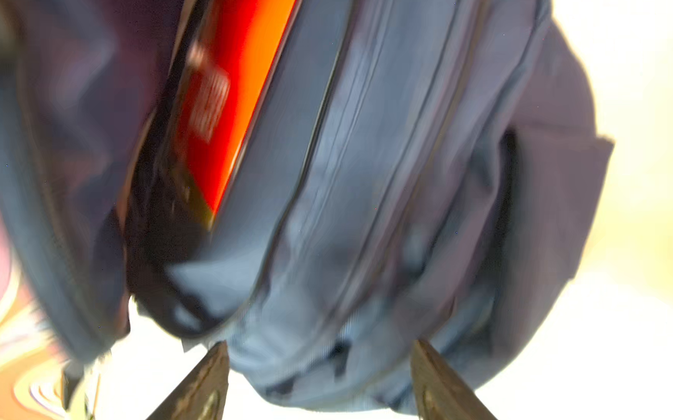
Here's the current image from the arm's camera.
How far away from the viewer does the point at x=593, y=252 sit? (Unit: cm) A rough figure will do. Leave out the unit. 15
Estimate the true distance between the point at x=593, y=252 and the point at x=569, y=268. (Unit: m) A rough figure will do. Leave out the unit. 0.02
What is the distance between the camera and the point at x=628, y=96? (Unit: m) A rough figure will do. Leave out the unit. 0.15
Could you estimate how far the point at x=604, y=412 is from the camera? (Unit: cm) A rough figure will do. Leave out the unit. 14
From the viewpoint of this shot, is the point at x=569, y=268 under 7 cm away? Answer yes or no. no
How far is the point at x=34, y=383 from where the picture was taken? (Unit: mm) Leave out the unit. 412
